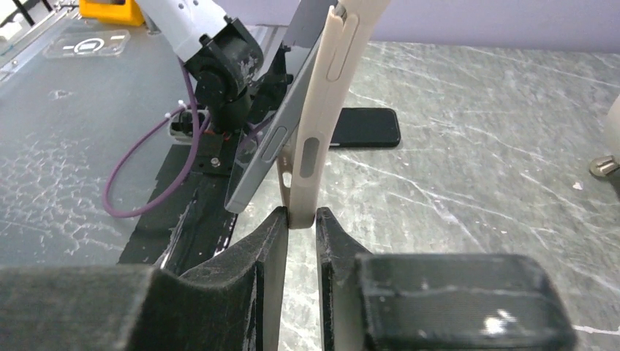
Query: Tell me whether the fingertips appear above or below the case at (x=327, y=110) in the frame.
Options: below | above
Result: below
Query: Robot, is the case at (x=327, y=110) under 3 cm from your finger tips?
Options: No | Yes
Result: No
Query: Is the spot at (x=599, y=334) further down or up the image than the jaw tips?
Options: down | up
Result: down
